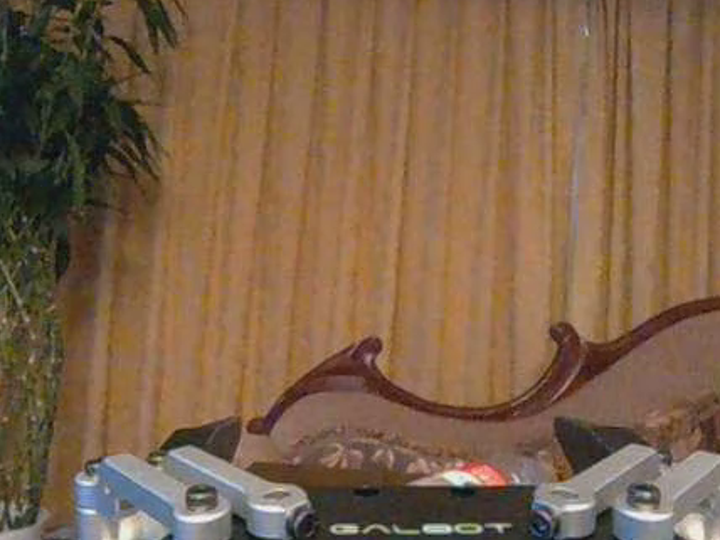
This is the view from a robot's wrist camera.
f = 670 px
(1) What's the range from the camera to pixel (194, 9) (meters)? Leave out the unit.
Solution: 2.540
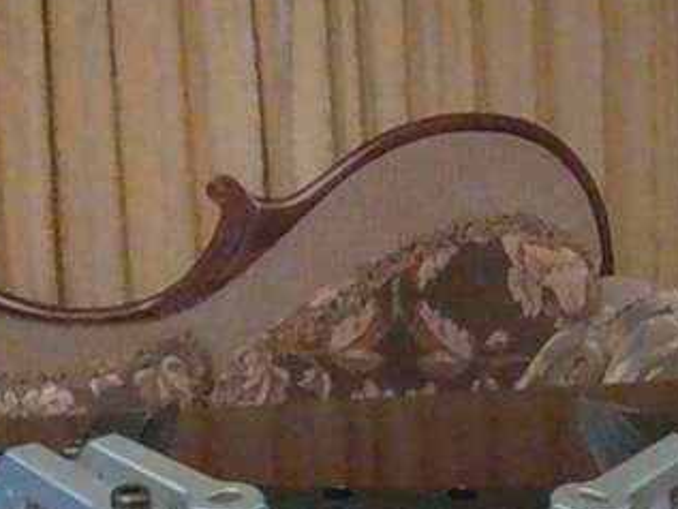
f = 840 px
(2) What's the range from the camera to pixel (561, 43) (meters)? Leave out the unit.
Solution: 2.284
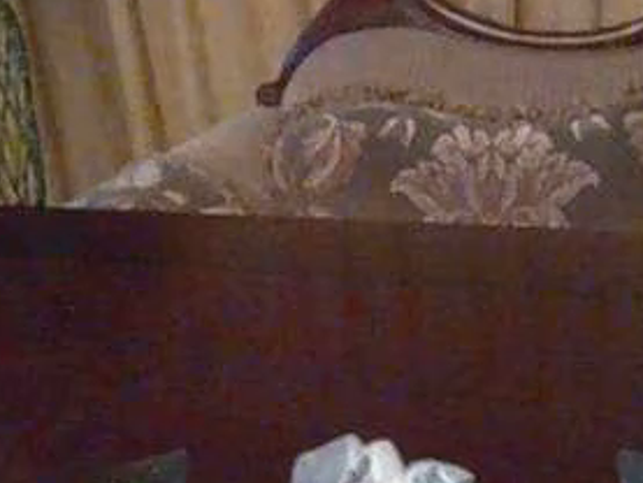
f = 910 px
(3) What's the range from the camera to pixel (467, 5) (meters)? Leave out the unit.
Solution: 2.139
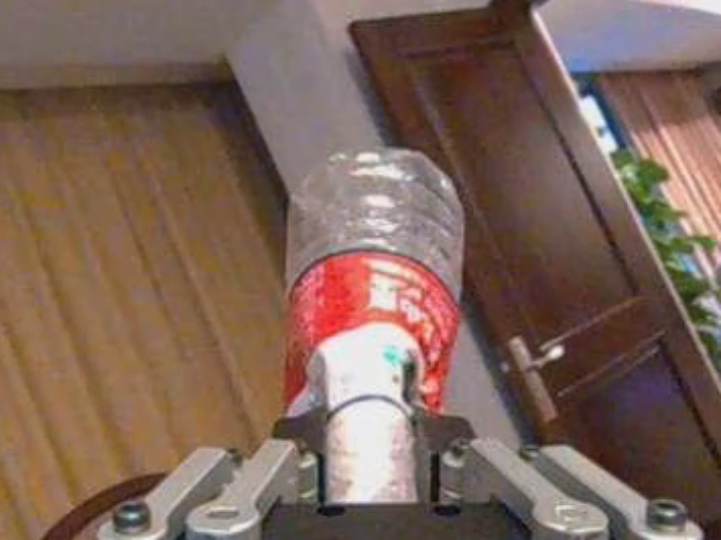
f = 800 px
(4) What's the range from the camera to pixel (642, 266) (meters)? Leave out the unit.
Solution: 2.556
